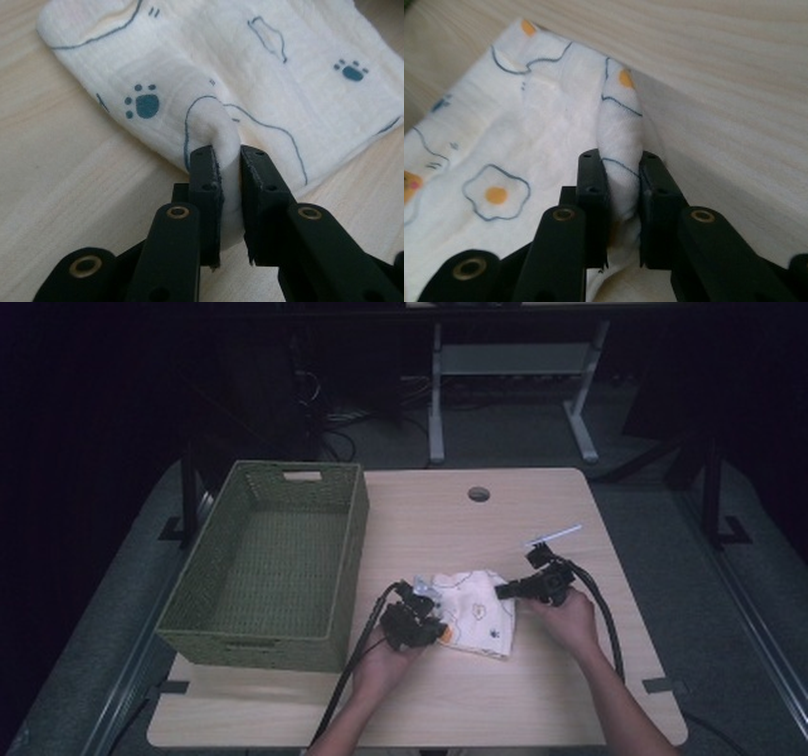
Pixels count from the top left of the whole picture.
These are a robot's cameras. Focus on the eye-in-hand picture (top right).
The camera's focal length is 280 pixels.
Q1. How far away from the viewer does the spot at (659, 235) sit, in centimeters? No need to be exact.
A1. roughly 7 cm

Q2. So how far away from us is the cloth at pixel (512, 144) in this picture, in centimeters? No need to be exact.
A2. roughly 13 cm

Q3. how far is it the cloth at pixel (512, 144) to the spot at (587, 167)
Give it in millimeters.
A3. roughly 63 mm

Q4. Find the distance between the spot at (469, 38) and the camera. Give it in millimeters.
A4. roughly 196 mm

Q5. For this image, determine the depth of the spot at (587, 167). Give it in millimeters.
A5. roughly 88 mm

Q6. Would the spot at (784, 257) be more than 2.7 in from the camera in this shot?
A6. yes

